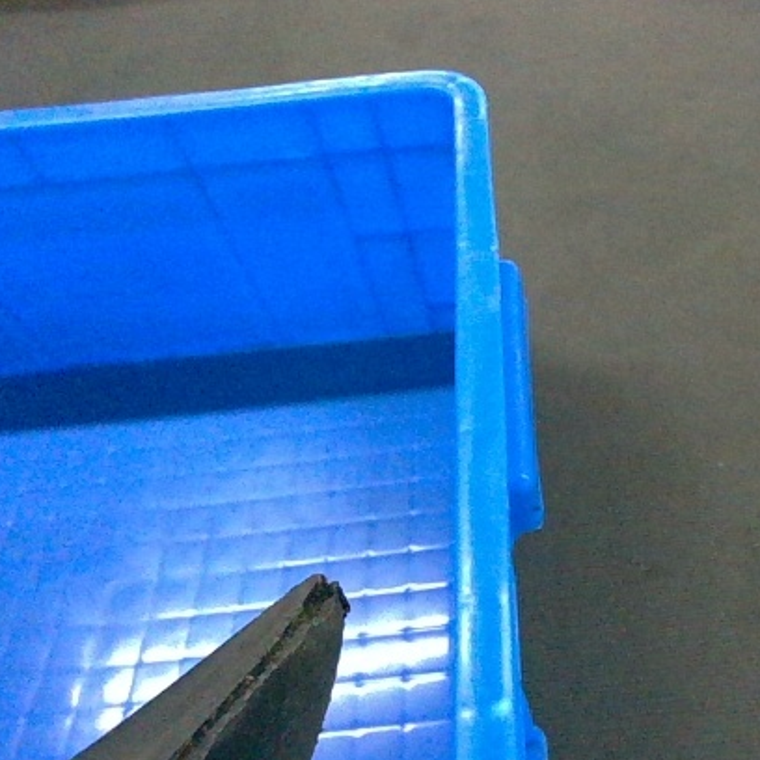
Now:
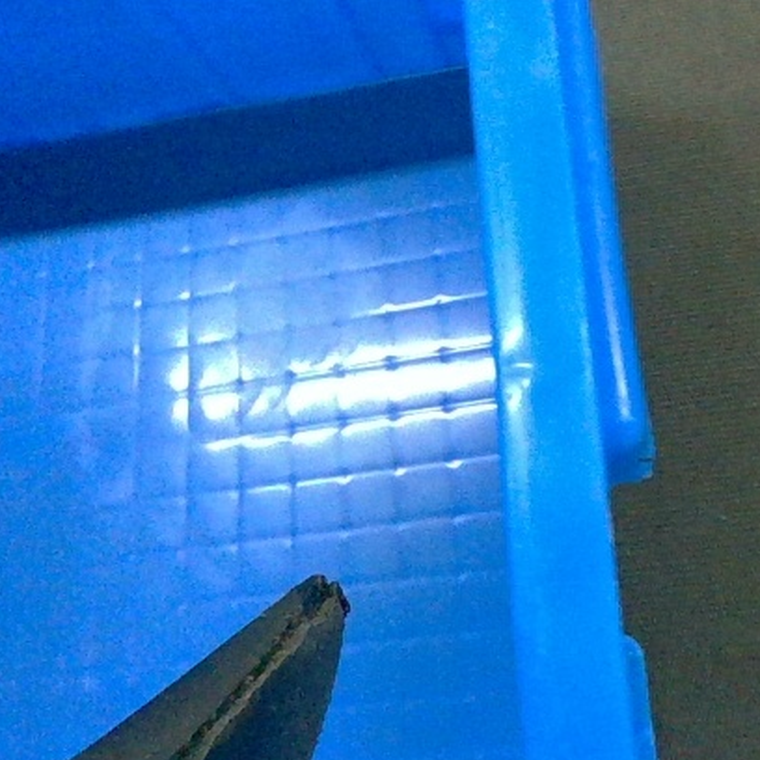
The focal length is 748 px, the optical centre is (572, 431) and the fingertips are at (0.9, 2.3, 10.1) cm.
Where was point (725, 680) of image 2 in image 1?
out of view
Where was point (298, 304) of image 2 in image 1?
[302, 481]
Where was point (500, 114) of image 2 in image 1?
[467, 318]
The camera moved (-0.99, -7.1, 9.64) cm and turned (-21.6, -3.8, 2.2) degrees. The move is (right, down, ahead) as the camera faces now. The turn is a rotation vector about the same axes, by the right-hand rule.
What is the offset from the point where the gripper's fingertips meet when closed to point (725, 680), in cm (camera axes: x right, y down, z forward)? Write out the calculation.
Same point in image 1: out of view, so can't triangulate
Depth by eye ≈ 26.0 cm
Right of the camera = (x − centre x) × depth / focal length = (725 − 572) × 26.0 / 748 = 5.3 cm
Down from the camera = (y − centre y) × depth / focal length = (680 − 431) × 26.0 / 748 = 8.7 cm
From the fingertips = (right, down, depth) − fingertips = (5.3, 8.7, 26.0) − (0.9, 2.3, 10.1) = (4.4, 6.4, 15.9) cm
Between the fingers? no
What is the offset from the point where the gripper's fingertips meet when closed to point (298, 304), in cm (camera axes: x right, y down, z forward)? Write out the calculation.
Same point in image 1: (302, 481)
Lens distortion: small
With the camera's turn undone = (302, 481) rotated by (21.6, 3.8, -2.2) degrees = (343, 203)
Shift in y = 203 − 304 = -101 px
Pixels from centre = 203 − 431 = -228 px
Depth = (focal length × move down − pixels from centre × move ahead) / shift = (748 × (-7.1) − (-228) × 9.64) / (-101) = (-5310.8 − (-2197.92)) / (-101) = -3112.88 / (-101) = 30.8 cm
Right of the camera = (x − centre x) × depth / focal length = (298 − 572) × 30.8 / 748 = -11.3 cm
Down from the camera = (y − centre y) × depth / focal length = (304 − 431) × 30.8 / 748 = -5.2 cm
From the fingertips = (right, down, depth) − fingertips = (-11.3, -5.2, 30.8) − (0.9, 2.3, 10.1) = (-12.2, -7.5, 20.7) cm
Between the fingers? no
